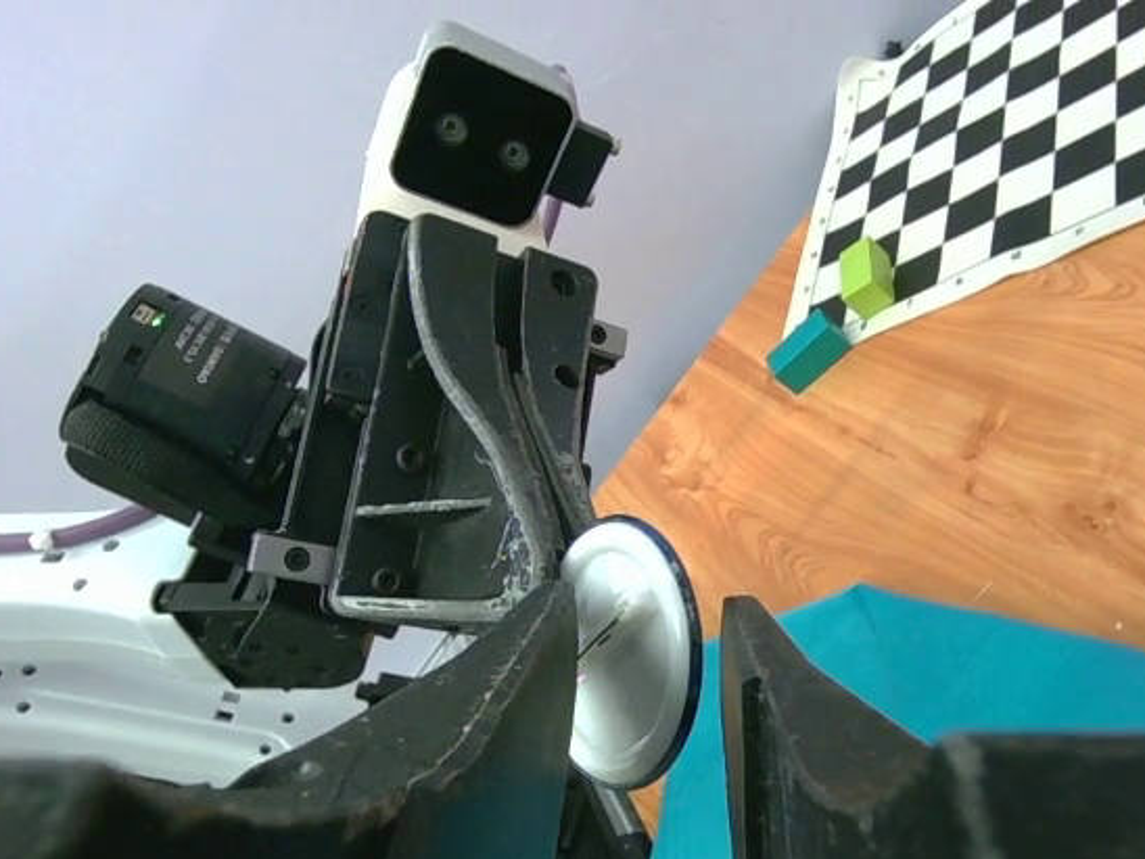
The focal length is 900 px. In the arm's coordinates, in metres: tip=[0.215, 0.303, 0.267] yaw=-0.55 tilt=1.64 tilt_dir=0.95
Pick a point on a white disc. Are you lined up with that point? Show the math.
White disc: at (638, 667)
Spot straight below the gripper: (646, 604)
Gap right in the picture ~ 0.003 m
Gap up in the picture ~ -0.017 m
Picture right, in the arm's axes = (cos(yaw), sin(yaw)) = (cos(-0.55), sin(-0.55)) = (0.853, -0.523)
Picture up, in the arm's axes = (-sin(yaw), cos(yaw)) = (0.523, 0.853)
Move = gap right * picture right + gap up * picture up = 0.003 * (0.853, -0.523) + (-0.017) * (0.523, 0.853) = (-0.006, -0.016) m
New position = tip + move = (0.215, 0.303) + (-0.006, -0.016) = (0.209, 0.287) m
Length of the move = sqrt((-0.006)**2 + (-0.016)**2) = 0.017 m
Lined up (within 0.02 m)? 0.017 < 0.02, so yes
